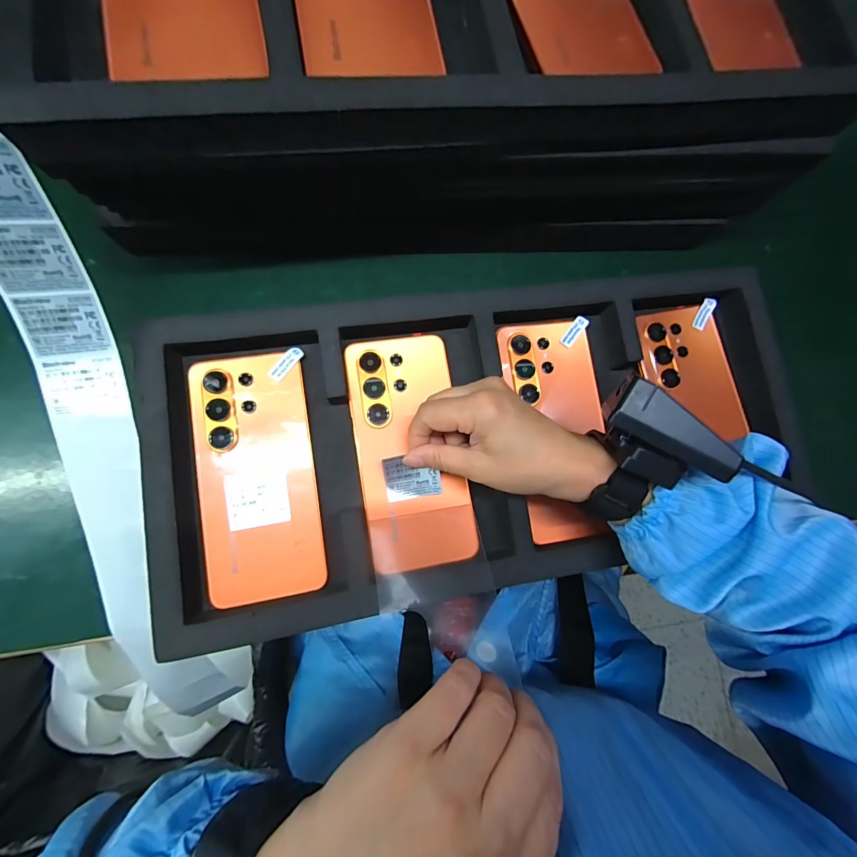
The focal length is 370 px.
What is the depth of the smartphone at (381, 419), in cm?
27.2
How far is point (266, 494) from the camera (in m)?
0.252
